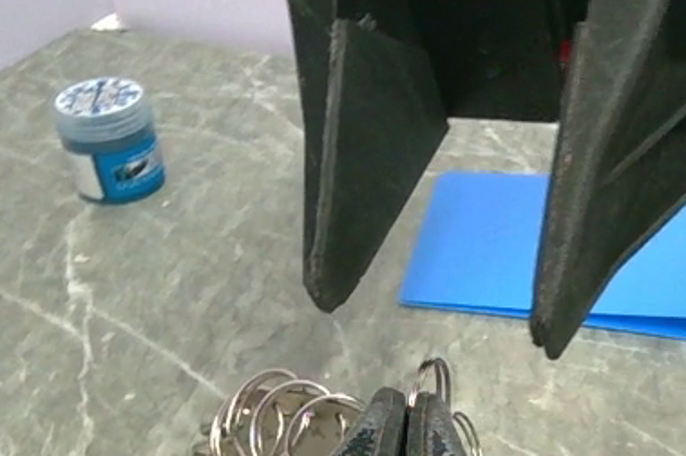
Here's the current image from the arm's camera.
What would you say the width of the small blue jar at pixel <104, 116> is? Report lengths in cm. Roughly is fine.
About 6 centimetres

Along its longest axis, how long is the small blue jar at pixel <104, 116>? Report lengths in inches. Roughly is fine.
About 3 inches

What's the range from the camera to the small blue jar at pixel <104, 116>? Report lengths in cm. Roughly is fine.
About 53 centimetres

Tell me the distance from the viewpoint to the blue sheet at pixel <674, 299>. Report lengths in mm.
About 473 millimetres

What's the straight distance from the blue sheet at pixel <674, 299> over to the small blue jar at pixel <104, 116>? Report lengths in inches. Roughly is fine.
About 15 inches

